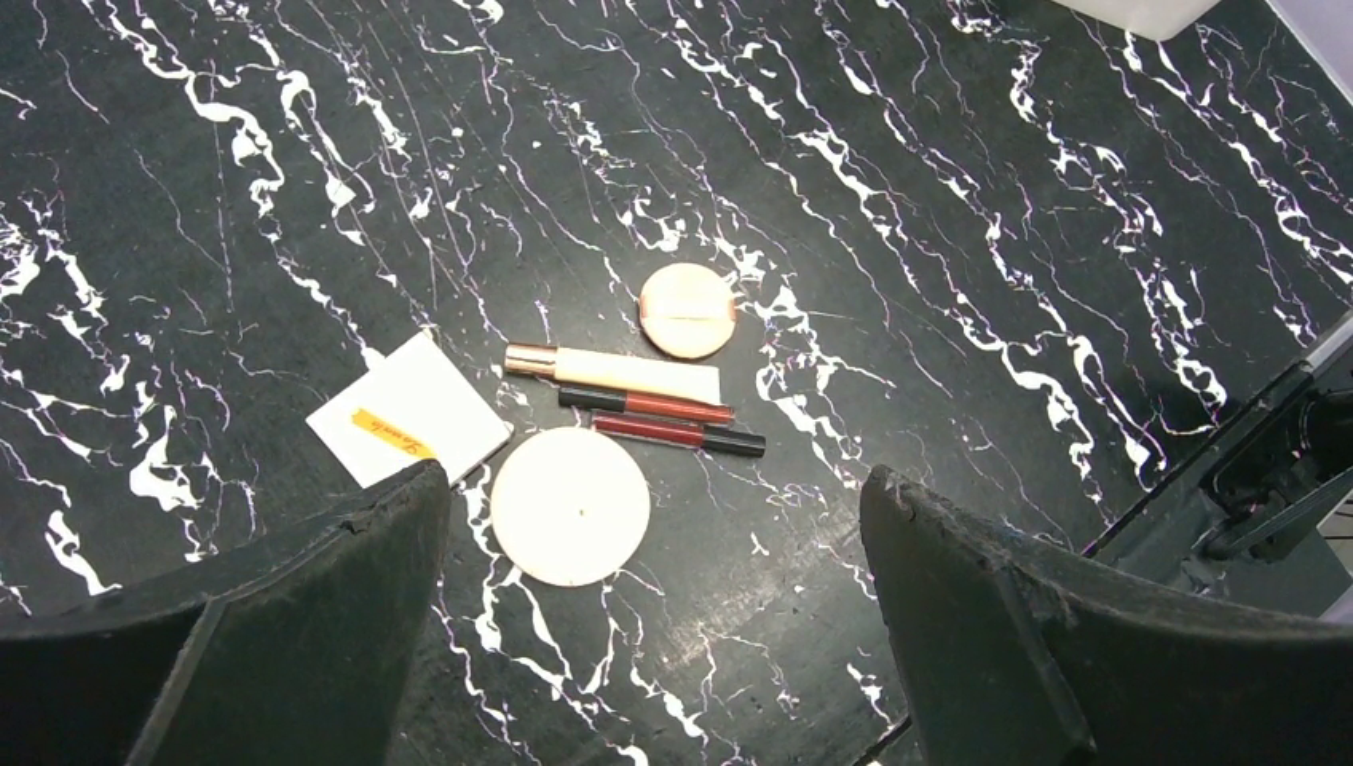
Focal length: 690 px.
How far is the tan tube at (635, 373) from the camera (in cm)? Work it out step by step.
True span ≈ 12.5 cm
Opposite edges: (507, 354), (719, 386)
Span in the image = sqrt((719 - 507)^2 + (386 - 354)^2) = 214 px
Distance = focal length * true span / span in the image = 690 * 12.5 / 214 = 40.3 cm
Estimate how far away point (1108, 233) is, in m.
0.485
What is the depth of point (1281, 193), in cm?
51.4
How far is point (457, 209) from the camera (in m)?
0.418
